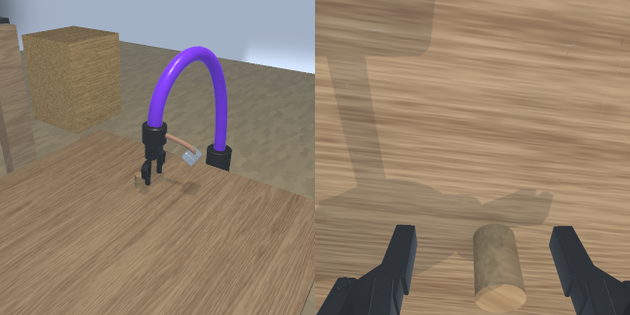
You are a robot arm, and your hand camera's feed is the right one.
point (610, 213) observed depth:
179 mm
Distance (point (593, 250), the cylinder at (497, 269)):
84 mm
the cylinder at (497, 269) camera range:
154 mm
